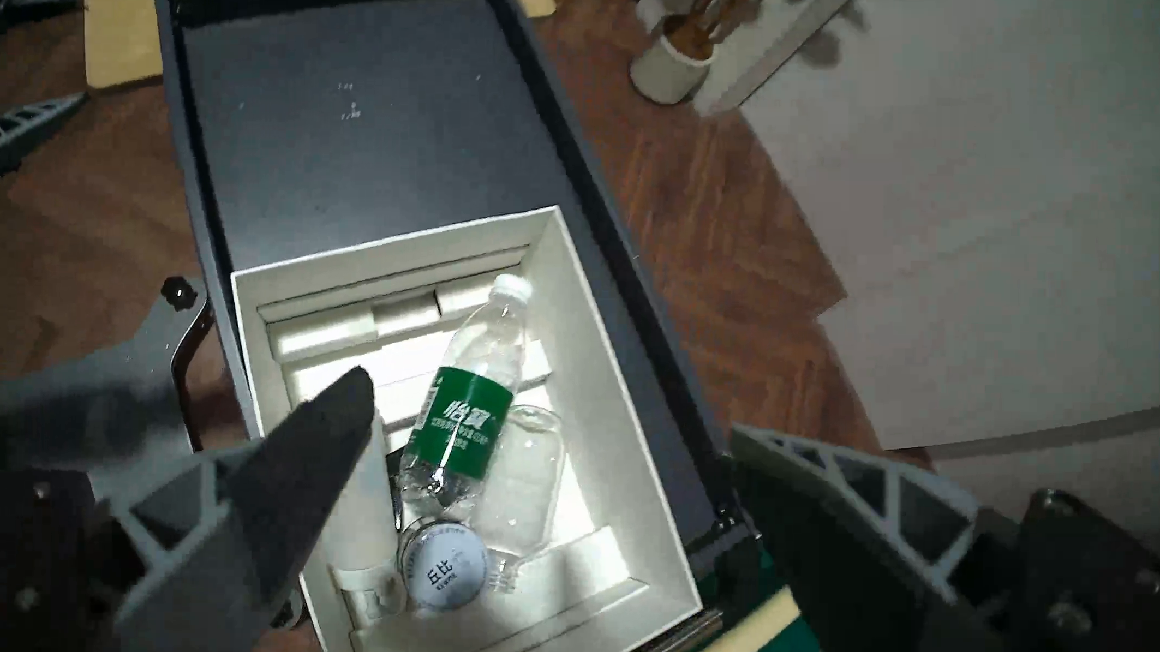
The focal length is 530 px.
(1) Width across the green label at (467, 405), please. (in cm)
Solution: 5.6 cm wide.
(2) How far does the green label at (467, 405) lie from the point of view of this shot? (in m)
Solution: Approximately 0.368 m.
